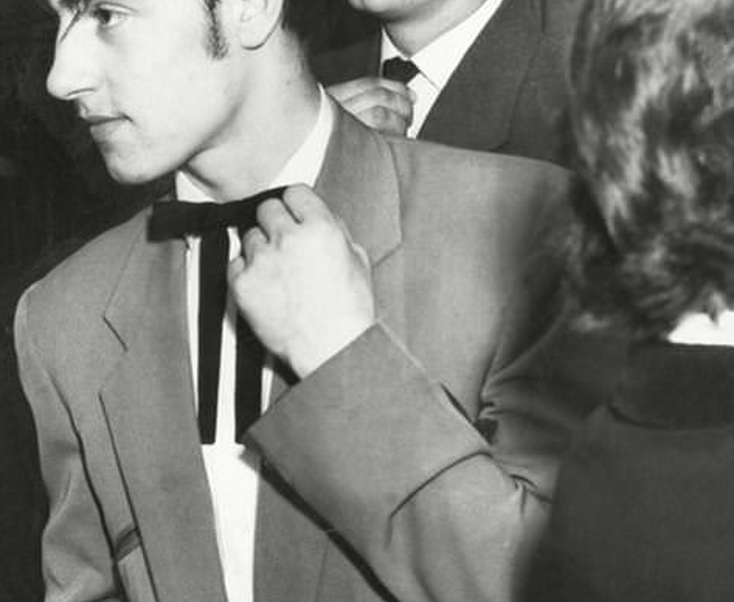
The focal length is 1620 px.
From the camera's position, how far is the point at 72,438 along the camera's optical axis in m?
2.13

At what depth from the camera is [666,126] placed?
6.68 feet

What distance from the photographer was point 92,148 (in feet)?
6.87

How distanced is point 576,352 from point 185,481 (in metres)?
0.53

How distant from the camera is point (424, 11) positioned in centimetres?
211

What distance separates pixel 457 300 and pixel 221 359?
1.04ft

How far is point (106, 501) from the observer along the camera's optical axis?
2123 mm

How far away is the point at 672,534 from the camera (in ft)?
6.76

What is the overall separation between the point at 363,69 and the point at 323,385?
415 mm

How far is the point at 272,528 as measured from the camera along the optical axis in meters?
2.11

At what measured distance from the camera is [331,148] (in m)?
2.09

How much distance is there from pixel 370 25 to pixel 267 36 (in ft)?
0.44

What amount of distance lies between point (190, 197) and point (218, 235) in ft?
0.20

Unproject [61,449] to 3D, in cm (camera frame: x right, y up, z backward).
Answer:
(-40, -20, -213)

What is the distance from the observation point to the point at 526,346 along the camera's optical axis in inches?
82.2

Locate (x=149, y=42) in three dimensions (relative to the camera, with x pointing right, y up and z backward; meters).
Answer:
(-0.28, 0.34, -2.07)

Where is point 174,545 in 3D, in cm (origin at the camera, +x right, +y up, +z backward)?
(-25, -32, -212)

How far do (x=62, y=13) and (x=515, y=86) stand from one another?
597mm
